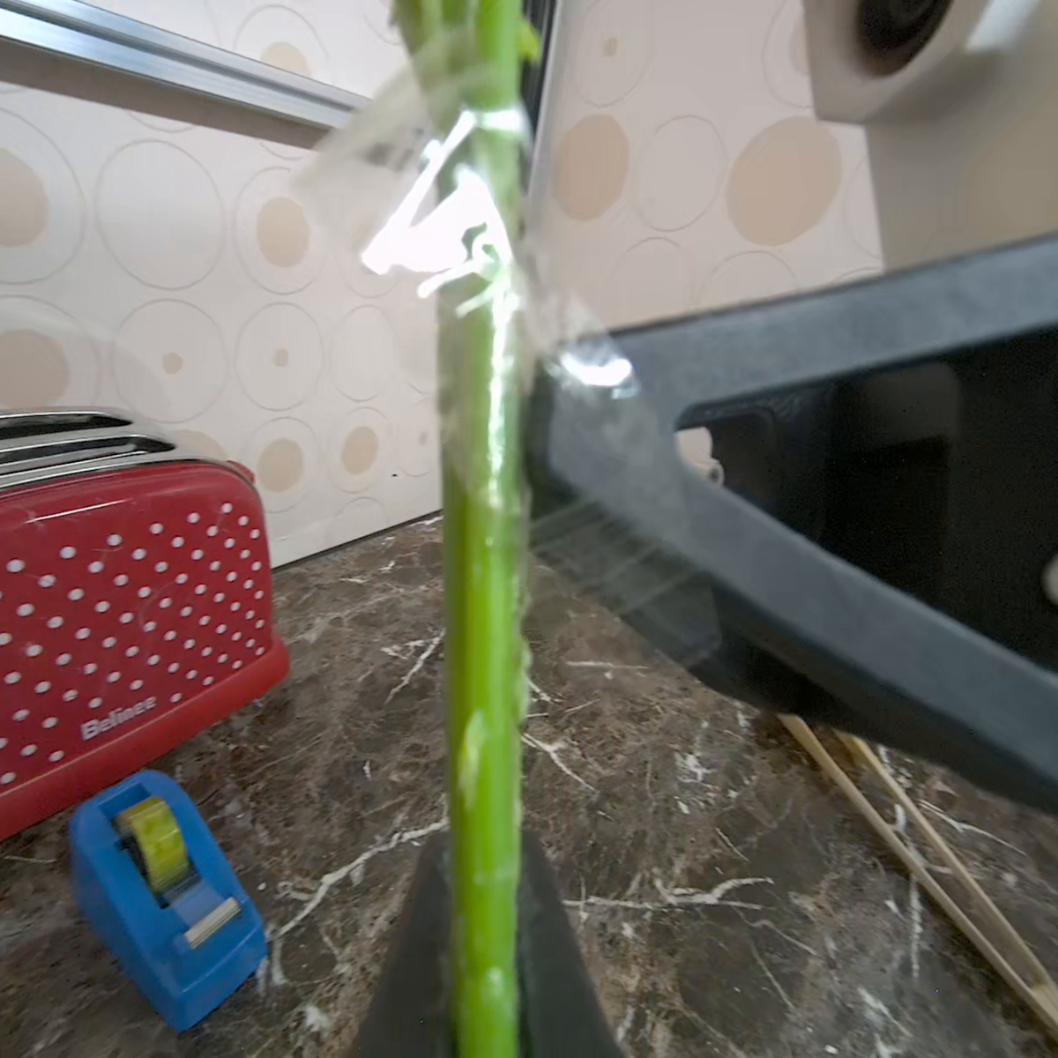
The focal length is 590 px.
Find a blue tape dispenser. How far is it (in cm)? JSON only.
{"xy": [160, 894], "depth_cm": 30.1}
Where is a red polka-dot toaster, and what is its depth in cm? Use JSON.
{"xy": [6, 578], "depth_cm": 30.3}
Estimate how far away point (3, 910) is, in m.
0.319
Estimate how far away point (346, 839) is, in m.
0.386
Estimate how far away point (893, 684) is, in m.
0.067
